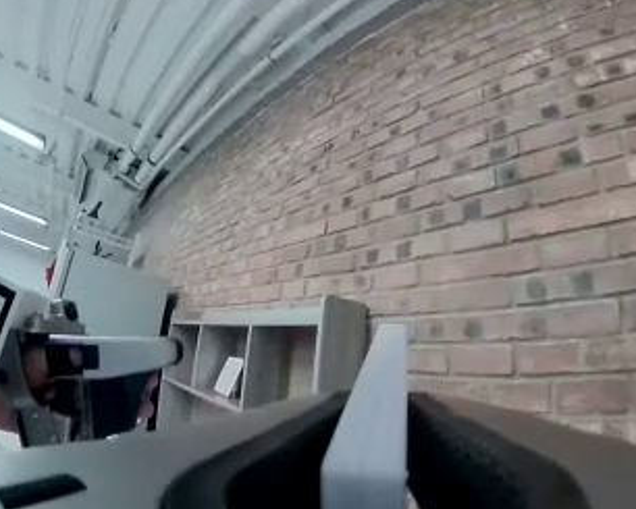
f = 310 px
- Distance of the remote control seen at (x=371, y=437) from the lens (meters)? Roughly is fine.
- 0.08 m from the camera.
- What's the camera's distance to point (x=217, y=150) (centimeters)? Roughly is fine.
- It's roughly 201 cm from the lens.
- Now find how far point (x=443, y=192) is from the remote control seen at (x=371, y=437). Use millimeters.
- roughly 646 mm
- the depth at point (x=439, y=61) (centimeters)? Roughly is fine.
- Looks like 77 cm.
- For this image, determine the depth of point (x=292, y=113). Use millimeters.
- It's 1359 mm away.
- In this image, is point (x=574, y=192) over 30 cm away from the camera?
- Yes.
